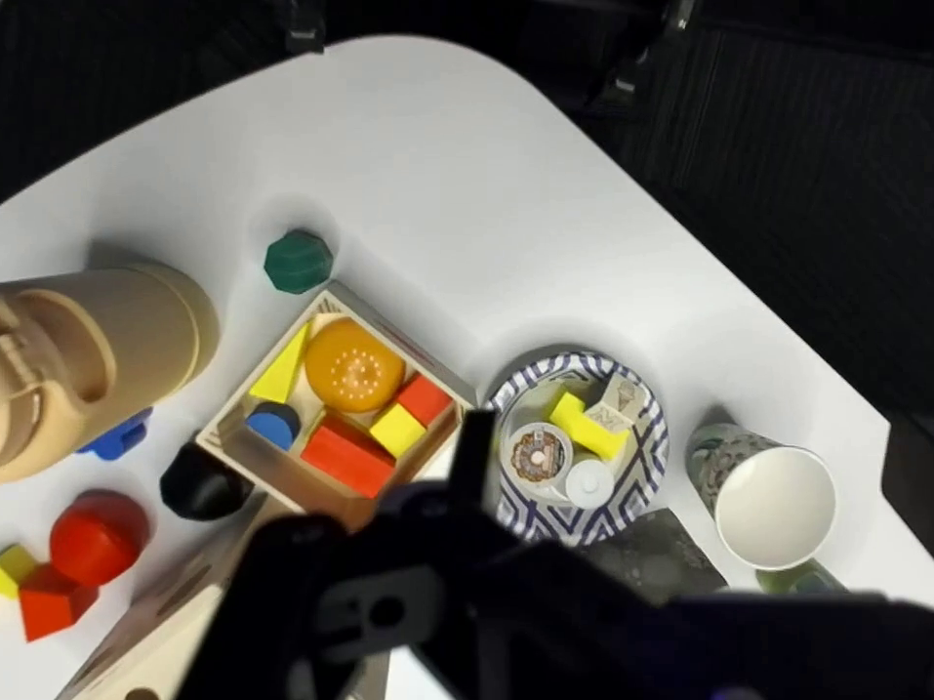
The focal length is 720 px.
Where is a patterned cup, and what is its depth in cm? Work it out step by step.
Position in the image: (764, 484)
Opposite edges: (689, 477), (831, 526)
Size in the image = sqrt((831 - 689)^2 + (526 - 477)^2) = 150 px
True size: about 10.6 cm
Depth = focal length * true size / size in the image = 720 * 10.6 / 150 = 50.9 cm
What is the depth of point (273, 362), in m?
0.485
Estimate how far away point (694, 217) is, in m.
1.391
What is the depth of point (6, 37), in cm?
108.0
